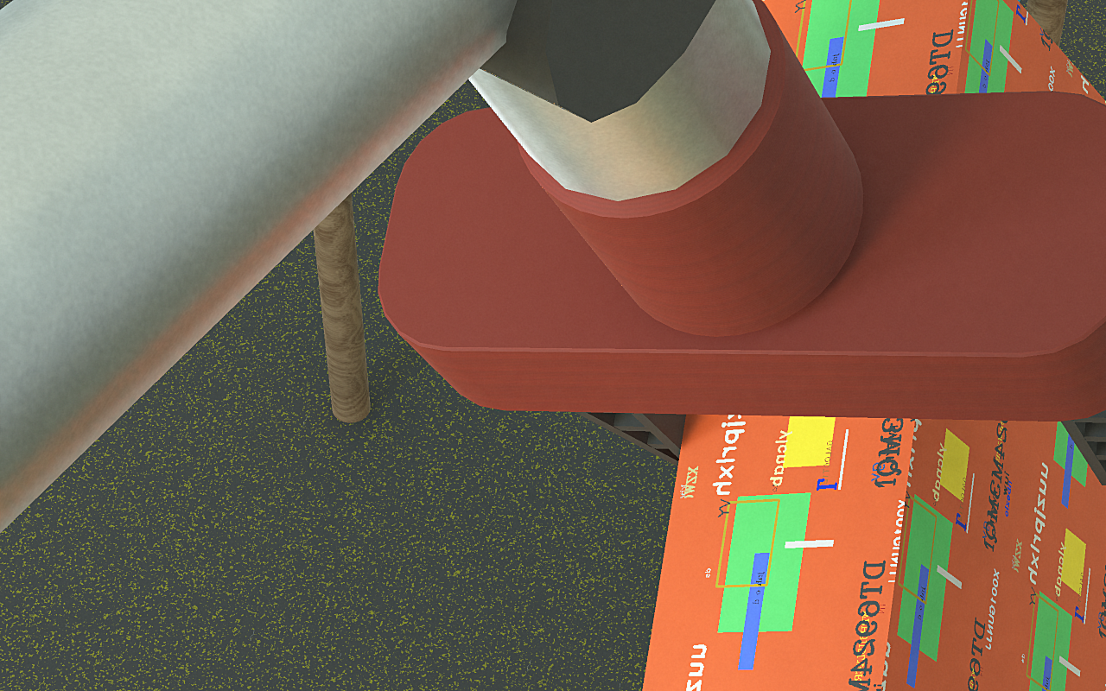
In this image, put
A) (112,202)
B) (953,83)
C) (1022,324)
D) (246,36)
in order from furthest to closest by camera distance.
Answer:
(953,83) → (1022,324) → (246,36) → (112,202)

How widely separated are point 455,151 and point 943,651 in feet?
0.495

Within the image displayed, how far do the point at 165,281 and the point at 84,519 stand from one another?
64.90 inches

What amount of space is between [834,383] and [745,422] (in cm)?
10.0

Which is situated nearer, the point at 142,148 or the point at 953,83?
the point at 142,148

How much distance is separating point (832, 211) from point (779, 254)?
0.014 meters

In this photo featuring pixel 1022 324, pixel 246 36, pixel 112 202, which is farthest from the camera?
pixel 1022 324

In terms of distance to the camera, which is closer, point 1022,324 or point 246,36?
point 246,36

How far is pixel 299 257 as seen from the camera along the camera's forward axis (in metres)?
2.084

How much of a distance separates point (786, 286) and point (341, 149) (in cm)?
16.2

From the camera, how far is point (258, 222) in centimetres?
31.9

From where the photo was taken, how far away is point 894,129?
50.0cm

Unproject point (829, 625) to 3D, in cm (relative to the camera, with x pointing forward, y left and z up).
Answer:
(56.5, -5.7, -5.8)

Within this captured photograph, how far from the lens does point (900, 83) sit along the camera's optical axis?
0.611m

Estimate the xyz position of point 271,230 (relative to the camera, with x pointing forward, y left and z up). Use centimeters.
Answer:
(32.2, 3.3, 1.4)

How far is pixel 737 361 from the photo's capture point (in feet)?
1.629

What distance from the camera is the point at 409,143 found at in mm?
2164

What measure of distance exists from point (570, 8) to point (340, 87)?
0.170 feet

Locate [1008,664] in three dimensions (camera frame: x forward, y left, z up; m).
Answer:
(0.601, -0.101, -0.071)

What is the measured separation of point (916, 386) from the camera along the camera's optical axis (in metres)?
0.493

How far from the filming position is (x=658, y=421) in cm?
59.2

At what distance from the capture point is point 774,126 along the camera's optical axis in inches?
17.68

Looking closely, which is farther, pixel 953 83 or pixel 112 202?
pixel 953 83
